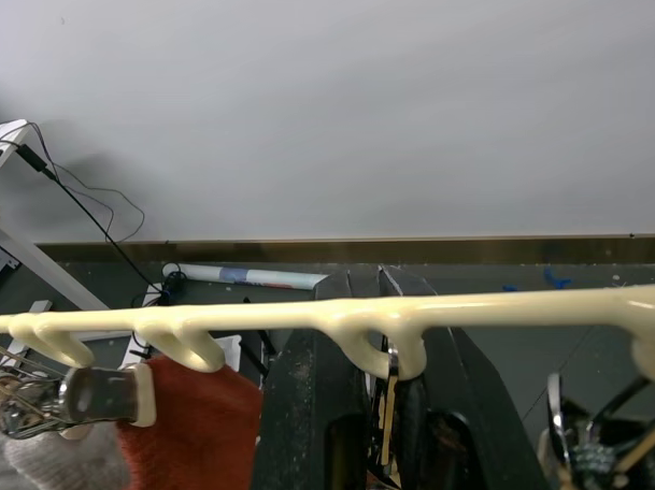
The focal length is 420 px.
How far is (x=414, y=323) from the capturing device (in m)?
0.062

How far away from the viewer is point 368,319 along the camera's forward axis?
0.206 ft

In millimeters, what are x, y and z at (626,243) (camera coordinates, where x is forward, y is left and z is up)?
(936, -673, 3)

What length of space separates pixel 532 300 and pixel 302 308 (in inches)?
1.38

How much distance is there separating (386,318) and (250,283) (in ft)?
3.968

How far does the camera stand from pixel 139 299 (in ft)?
4.524

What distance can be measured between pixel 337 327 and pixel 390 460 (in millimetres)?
27

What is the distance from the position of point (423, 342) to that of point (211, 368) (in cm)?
4.0

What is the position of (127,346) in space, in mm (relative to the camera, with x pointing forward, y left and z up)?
(1213, 576, -293)

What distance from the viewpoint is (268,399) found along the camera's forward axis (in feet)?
0.204

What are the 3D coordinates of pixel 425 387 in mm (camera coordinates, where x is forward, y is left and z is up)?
(63, -15, -21)

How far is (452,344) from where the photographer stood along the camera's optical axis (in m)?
0.070

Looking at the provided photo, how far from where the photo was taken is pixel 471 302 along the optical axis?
0.061 meters

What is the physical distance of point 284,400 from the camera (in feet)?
0.203

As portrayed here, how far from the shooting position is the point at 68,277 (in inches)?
42.13

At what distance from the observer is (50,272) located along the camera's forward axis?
103.4cm
